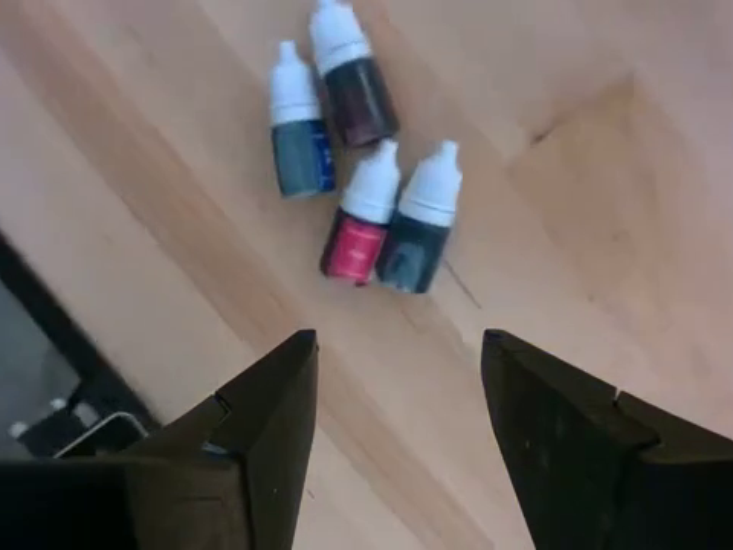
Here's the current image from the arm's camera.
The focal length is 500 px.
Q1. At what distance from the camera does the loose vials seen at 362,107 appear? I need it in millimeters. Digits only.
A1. 150

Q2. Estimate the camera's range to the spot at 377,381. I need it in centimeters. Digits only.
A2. 19.1

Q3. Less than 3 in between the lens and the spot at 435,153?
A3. No.

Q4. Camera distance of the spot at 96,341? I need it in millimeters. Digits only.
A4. 225

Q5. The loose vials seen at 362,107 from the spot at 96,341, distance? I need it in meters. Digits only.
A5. 0.164

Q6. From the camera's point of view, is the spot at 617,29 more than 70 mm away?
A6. Yes.

